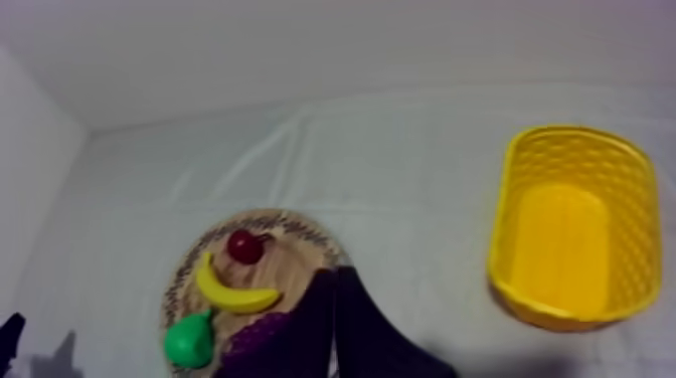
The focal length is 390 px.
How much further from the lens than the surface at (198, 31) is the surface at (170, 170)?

108 mm

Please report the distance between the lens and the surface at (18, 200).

720 mm

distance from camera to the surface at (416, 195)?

528 mm

